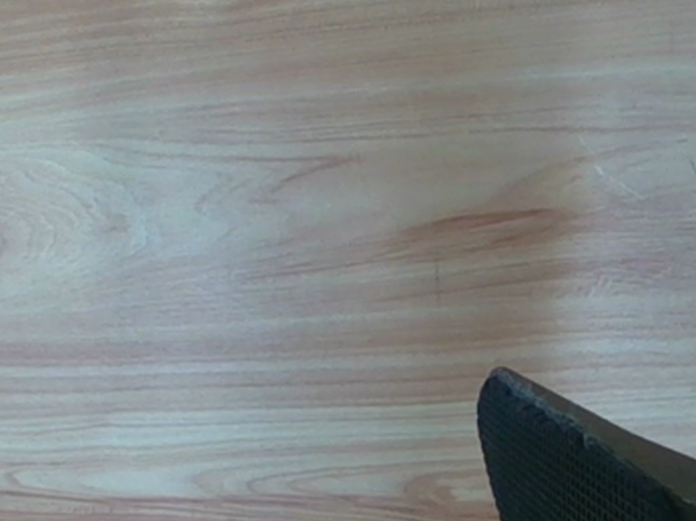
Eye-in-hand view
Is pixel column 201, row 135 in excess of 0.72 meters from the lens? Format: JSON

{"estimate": false}

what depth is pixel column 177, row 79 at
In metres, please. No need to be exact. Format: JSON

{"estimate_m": 0.29}

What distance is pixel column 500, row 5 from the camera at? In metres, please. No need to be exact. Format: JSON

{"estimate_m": 0.27}

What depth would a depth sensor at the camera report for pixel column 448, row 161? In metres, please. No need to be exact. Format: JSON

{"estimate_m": 0.28}

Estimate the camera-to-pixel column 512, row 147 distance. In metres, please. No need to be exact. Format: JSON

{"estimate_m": 0.28}

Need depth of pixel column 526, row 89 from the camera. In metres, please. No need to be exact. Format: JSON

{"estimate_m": 0.27}

